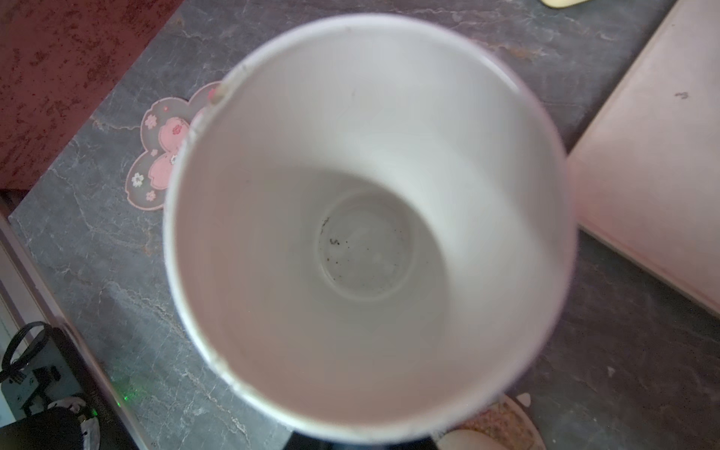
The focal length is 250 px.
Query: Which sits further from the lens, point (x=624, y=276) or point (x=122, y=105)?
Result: point (x=122, y=105)
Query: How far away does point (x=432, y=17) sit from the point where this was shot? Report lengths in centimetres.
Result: 24.7 cm
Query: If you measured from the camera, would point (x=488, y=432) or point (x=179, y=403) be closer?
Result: point (x=488, y=432)
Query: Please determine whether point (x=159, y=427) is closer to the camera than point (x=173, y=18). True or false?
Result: true
